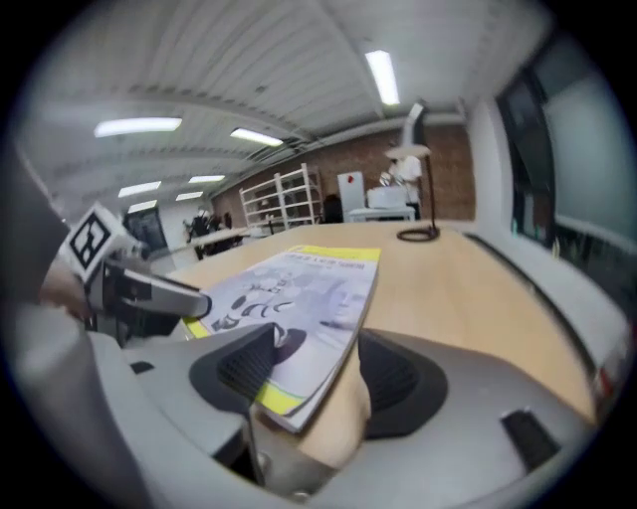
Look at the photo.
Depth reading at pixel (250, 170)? Roughly 5.05m from the viewpoint.
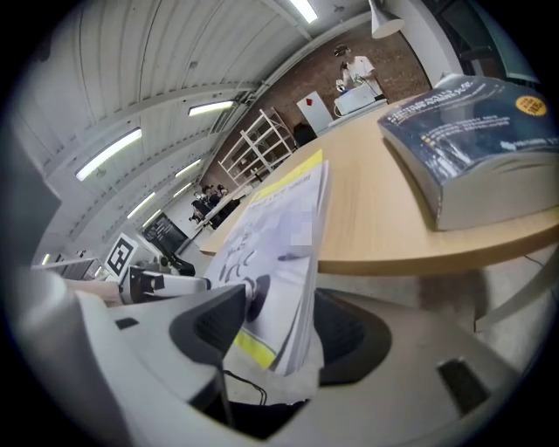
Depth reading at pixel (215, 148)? Roughly 5.13m from the viewpoint.
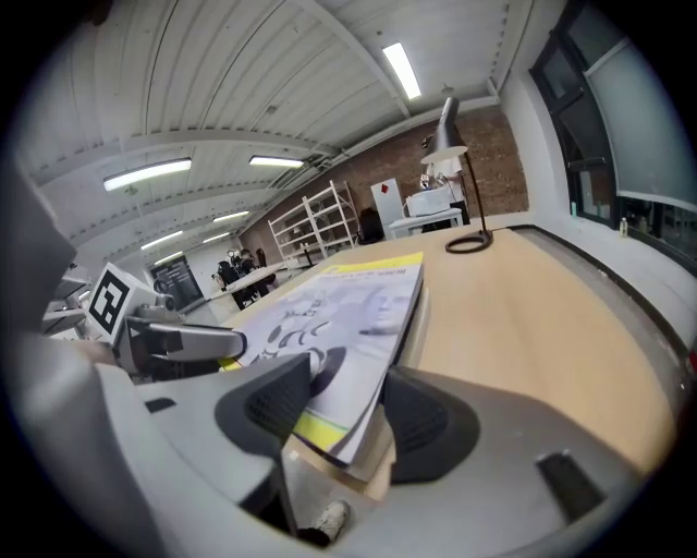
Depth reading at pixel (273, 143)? Roughly 2.19m from the viewpoint.
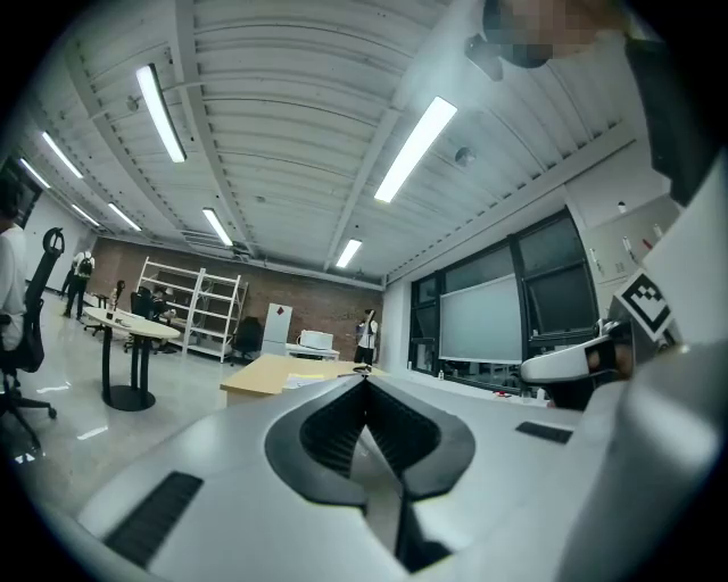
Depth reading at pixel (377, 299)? Roughly 5.27m from the viewpoint.
